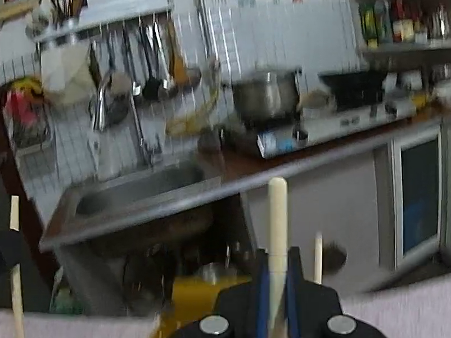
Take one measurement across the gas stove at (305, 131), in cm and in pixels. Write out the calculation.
Physical size ≈ 68.7 cm
Endpoints: (223, 142), (395, 120)
Size in the image = √((395 - 223)² + (142 - 120)²) = 173 px
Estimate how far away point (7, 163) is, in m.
1.169
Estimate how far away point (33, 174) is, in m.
1.230
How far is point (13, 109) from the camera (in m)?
1.098
